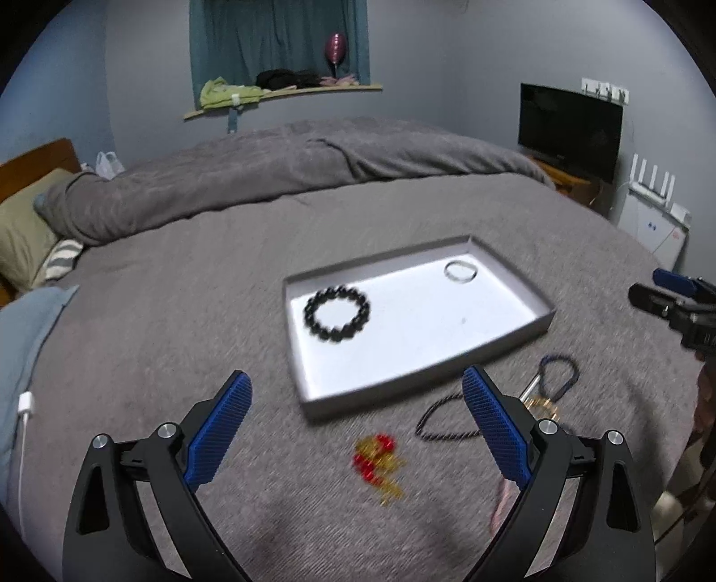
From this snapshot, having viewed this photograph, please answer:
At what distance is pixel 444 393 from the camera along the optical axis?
24.3 centimetres

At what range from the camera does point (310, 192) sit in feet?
2.28

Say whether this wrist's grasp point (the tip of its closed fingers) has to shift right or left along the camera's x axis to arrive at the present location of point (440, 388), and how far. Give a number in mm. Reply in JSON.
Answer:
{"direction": "right", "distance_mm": 79}

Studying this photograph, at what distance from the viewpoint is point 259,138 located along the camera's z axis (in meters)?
0.98

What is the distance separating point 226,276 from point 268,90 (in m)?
2.05

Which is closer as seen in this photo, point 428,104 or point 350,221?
point 350,221

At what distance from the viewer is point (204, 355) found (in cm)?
29.4

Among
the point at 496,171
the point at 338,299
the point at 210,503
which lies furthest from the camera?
the point at 496,171

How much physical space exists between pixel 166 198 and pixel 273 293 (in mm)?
560

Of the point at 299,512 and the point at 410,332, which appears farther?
the point at 410,332

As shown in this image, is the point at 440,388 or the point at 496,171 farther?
the point at 496,171

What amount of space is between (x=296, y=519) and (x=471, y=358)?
0.21 metres

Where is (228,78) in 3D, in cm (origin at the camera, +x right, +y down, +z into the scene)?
(-117.1, -197.4, 170.2)

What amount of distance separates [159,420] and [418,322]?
12.73 inches

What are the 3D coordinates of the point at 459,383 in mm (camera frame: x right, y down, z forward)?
(100, 86, 250)

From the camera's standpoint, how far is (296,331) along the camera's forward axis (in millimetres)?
320

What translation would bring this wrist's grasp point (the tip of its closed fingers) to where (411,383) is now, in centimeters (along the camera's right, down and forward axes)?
(4.7, 4.3, 10.4)

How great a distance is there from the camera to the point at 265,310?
0.35 metres

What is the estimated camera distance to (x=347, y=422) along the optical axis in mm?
229

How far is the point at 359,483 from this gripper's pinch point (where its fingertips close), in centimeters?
12.5

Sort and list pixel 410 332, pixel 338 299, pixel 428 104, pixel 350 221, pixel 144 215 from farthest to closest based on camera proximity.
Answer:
1. pixel 428 104
2. pixel 144 215
3. pixel 350 221
4. pixel 338 299
5. pixel 410 332

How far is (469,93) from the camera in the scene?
5.726 ft

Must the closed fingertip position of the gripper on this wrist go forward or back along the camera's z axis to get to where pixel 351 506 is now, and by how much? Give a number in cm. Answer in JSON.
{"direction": "forward", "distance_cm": 3.6}

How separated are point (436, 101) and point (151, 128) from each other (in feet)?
8.15

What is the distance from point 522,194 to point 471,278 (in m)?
0.49

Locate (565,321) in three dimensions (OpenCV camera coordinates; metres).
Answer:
(0.273, 0.033, 0.288)

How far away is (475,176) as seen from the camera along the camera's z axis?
0.76 meters
